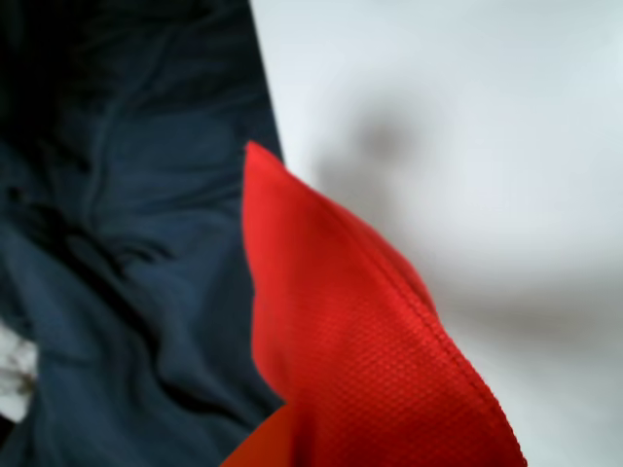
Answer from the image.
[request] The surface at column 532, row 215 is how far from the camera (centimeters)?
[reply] Roughly 20.1 cm
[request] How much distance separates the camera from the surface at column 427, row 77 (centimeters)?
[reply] Roughly 20.3 cm
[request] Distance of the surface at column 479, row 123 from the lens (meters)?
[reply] Roughly 0.198 m
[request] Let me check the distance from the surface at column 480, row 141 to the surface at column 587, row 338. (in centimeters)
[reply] Roughly 13.9 cm
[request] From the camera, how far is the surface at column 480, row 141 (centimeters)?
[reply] Roughly 20.1 cm
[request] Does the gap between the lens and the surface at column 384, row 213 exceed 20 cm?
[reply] Yes
